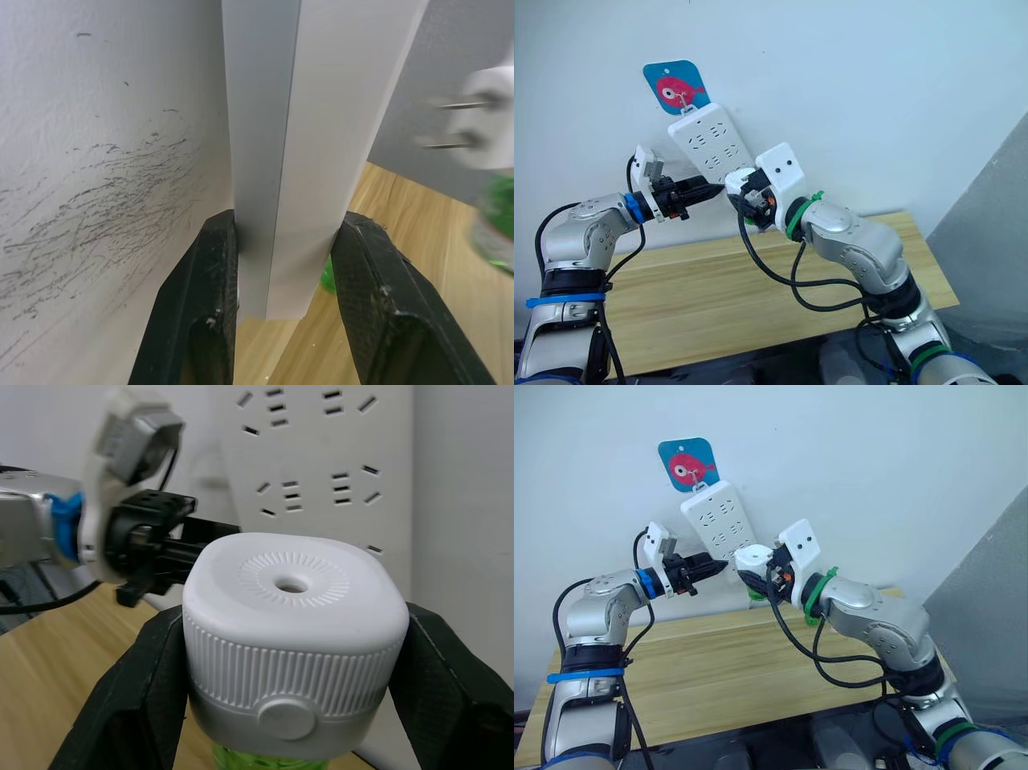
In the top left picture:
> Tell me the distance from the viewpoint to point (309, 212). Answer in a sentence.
The camera sees point (309, 212) at a depth of 7.5 centimetres.
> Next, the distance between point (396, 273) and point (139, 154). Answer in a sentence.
Going straight from point (396, 273) to point (139, 154) covers 6.6 centimetres.
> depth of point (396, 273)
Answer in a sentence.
Relative to the camera, point (396, 273) sits at a depth of 6.4 centimetres.
